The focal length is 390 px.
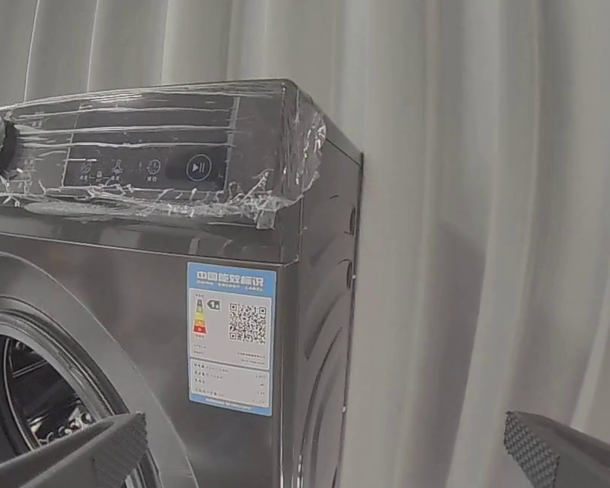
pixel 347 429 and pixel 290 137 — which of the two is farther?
pixel 347 429

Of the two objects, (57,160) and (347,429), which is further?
(347,429)

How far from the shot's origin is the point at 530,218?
0.65m

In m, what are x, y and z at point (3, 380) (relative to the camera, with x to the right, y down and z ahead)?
(-0.433, 0.201, 0.463)

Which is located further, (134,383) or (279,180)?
(134,383)

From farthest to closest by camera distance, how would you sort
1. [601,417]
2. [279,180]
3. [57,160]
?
[601,417] > [57,160] > [279,180]

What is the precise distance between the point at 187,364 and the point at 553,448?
25.9 cm

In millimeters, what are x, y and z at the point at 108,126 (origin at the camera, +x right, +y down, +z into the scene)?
(-154, -90, 278)

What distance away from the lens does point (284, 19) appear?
66.4 centimetres

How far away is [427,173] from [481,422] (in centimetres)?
49.4

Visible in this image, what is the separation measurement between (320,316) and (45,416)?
0.58 meters

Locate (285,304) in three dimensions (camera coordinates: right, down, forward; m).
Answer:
(-0.013, 0.041, 0.261)

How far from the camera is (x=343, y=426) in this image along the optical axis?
2.212 feet

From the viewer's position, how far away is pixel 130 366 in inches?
11.84

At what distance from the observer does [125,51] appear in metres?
0.75

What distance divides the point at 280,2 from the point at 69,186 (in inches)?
22.59

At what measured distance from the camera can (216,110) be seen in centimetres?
25.6

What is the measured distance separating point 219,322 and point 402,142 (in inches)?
19.41

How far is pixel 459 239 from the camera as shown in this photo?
644 mm

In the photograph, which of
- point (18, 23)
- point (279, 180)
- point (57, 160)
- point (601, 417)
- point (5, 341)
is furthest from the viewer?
point (18, 23)

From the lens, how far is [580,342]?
23.40 inches

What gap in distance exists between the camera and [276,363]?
265mm

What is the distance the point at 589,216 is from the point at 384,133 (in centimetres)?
39.0
